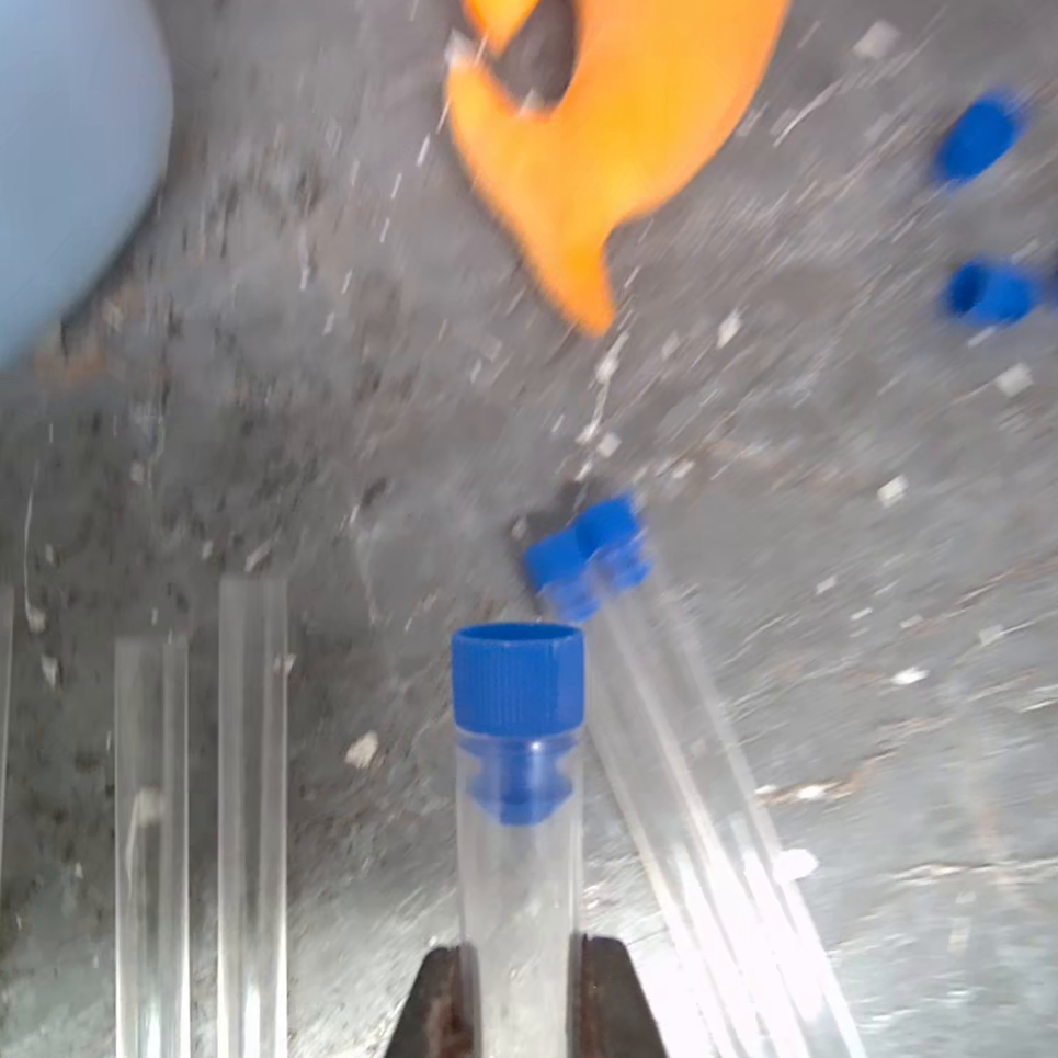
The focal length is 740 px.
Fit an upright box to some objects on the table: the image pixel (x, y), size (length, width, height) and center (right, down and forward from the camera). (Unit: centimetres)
1. blue cap: [987, 129]; [1.5, 1.4, 1.9]; [12.7, -10.2, 21.9] cm

